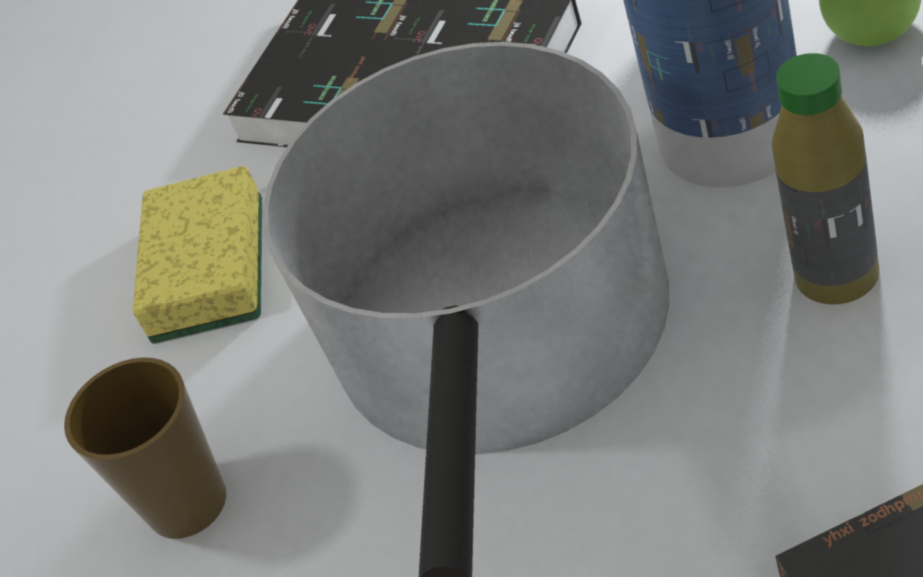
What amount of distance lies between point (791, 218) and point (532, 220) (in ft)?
0.59

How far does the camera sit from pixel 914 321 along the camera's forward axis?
2.859 feet

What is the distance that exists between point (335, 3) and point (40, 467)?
15.02 inches

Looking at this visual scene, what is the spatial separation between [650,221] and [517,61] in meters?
0.13

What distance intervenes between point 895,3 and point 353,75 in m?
0.34

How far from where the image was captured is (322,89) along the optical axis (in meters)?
1.09

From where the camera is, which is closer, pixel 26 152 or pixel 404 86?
pixel 404 86

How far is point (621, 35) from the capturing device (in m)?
1.09

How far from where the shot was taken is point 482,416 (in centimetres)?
86.1

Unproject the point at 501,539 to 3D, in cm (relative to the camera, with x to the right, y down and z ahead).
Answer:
(2.0, 12.7, 84.7)

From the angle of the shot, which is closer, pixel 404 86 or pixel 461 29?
pixel 404 86

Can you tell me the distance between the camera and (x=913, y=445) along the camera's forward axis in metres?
0.82

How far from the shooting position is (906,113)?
38.31 inches

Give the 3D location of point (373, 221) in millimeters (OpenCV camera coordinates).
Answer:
(-52, -40, 987)

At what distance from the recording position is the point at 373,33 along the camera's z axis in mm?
1112

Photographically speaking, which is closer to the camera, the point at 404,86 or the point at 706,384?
the point at 706,384

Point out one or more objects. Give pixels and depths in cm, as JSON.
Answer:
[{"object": "cup", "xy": [162, 466], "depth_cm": 84.9}, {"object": "sponge", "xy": [199, 255], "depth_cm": 100.4}]

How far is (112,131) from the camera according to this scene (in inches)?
45.60
